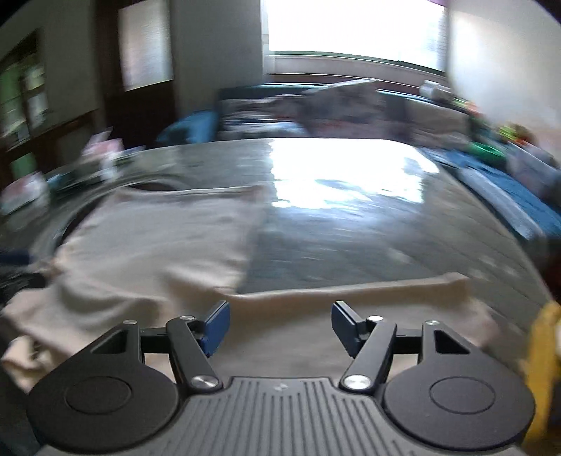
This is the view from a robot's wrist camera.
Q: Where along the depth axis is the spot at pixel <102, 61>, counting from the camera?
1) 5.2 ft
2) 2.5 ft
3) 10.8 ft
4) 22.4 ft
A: 1
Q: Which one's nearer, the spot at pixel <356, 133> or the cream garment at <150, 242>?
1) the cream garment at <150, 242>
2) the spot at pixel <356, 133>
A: 1
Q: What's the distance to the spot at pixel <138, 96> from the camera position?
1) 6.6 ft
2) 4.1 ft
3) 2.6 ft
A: 1
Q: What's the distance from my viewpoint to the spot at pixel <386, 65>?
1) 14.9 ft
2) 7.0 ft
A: 2
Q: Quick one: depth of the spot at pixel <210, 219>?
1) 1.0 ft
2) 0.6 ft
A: 1
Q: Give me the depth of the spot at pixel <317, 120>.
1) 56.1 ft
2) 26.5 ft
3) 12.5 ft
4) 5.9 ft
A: 4
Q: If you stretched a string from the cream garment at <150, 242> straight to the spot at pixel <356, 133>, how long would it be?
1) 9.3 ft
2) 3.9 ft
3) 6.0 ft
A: 3
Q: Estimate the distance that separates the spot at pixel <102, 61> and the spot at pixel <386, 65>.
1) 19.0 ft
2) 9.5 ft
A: 2
